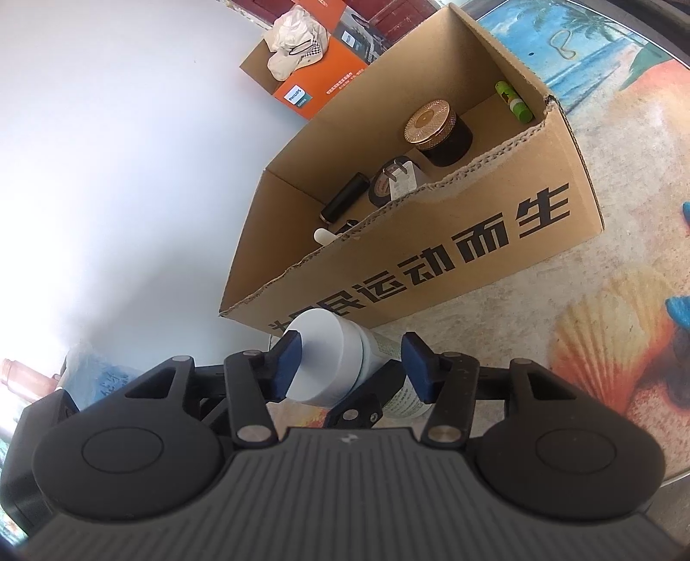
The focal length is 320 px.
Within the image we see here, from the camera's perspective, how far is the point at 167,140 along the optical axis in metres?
0.981

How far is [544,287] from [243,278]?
0.913 ft

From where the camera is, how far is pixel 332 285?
0.226 m

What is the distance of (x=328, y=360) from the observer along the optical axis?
13.7 centimetres

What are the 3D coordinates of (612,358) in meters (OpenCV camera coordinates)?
(0.149, 0.053, 0.130)

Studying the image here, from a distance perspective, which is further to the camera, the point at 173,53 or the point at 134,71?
the point at 173,53

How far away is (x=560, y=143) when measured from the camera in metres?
0.111

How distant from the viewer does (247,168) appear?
3.947ft

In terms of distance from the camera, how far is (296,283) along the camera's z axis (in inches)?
8.85

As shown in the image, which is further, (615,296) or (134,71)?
(134,71)

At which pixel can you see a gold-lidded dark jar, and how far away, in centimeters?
(440, 130), 27.3 centimeters

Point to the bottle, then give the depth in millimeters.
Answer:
(332, 363), 135 millimeters

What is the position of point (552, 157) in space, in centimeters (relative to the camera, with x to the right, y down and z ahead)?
(9.1, -4.7, 11.8)

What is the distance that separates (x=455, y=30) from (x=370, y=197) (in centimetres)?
20.9

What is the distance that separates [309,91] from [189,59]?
615mm

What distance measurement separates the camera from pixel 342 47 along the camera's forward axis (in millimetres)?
1054

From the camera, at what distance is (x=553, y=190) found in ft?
0.444

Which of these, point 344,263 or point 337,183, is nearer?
point 344,263

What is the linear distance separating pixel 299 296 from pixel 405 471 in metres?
0.203

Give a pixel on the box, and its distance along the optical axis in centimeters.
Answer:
(431, 242), 17.8 centimeters
